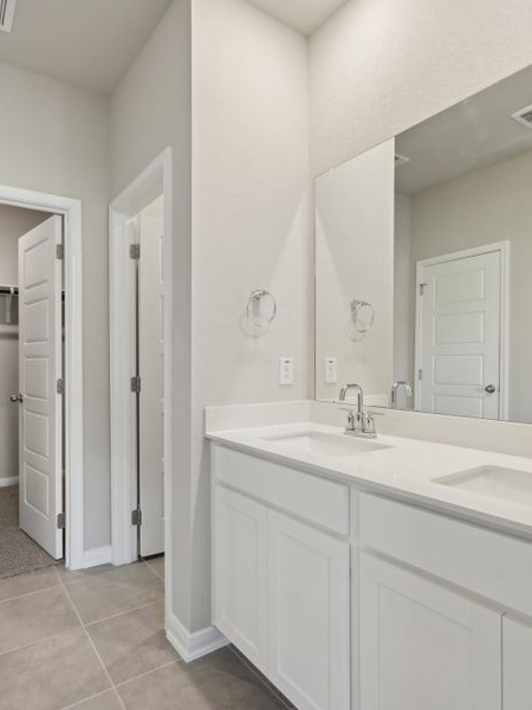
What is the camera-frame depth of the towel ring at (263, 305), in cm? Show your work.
Edges: (261, 288), (261, 327)
Physical span across the line of sight ≈ 17.6 cm
Span in pixels = 327 − 288 = 39 px
Focal length ≈ 450 px
Depth = focal length × physical span / span in pixels = 450 × 17.6 / 39 = 203.1 cm
